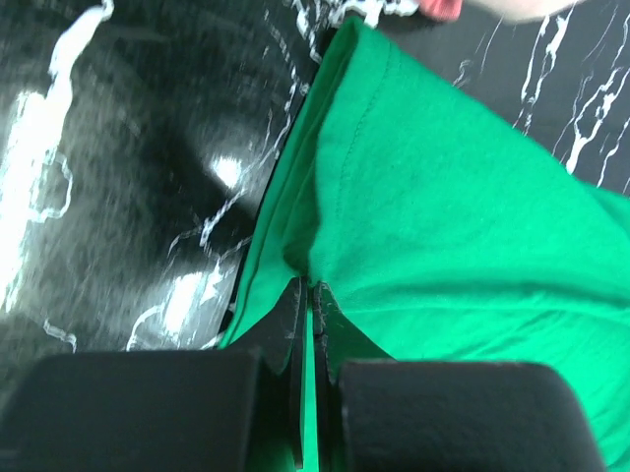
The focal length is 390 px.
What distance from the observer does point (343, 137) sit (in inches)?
6.21

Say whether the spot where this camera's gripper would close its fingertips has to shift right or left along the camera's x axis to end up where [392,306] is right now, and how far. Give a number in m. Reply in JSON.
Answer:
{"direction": "right", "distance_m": 0.042}

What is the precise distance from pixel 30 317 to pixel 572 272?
0.983ft

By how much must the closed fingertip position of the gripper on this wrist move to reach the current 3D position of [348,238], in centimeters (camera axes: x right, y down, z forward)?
(1.7, -2.0, 2.5)

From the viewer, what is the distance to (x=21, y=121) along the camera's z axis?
0.114 metres

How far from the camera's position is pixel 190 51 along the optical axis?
0.125 meters

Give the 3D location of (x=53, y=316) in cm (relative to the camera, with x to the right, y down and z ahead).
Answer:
(-9.6, 2.8, 13.8)

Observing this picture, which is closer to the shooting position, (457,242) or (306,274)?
(306,274)

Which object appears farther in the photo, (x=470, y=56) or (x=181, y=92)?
(x=470, y=56)

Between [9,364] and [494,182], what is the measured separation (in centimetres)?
22.6

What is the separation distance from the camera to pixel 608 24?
201mm

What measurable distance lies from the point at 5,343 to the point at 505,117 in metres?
0.237

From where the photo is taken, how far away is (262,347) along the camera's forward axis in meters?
0.081

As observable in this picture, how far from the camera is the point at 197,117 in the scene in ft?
0.440

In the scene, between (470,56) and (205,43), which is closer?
(205,43)

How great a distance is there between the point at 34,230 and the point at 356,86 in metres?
0.126

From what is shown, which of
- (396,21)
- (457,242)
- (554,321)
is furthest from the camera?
(554,321)

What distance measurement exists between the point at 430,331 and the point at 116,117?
19.3 centimetres

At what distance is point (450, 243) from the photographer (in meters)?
0.200

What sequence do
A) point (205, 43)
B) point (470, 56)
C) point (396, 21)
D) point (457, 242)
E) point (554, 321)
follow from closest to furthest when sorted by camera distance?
point (205, 43) → point (396, 21) → point (470, 56) → point (457, 242) → point (554, 321)

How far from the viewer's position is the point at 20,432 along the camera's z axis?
30mm

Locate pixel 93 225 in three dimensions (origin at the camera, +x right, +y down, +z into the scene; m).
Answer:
(-0.078, -0.005, 0.133)

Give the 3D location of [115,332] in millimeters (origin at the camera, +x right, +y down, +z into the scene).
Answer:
(-79, 37, 150)

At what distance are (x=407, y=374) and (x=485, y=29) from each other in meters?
0.186

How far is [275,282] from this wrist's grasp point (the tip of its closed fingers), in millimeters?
25

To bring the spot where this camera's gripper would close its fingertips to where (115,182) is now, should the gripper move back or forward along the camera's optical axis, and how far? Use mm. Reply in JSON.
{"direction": "back", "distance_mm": 19}

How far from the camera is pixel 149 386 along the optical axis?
32 millimetres
